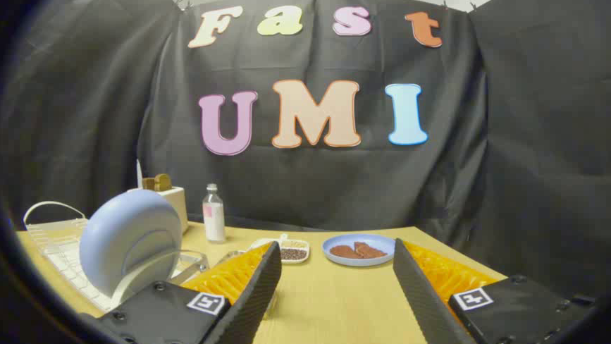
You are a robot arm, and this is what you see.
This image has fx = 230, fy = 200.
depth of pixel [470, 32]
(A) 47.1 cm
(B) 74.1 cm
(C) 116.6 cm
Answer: (B)
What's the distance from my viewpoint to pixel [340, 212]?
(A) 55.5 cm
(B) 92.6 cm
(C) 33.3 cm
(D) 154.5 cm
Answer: (B)
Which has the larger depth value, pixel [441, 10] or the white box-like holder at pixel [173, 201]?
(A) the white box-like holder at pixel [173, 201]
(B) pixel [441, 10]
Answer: (B)
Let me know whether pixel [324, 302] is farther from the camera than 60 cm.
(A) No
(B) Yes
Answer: (A)
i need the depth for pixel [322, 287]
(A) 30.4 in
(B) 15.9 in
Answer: (B)
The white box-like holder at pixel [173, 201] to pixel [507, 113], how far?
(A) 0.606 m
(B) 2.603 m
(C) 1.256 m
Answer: (C)
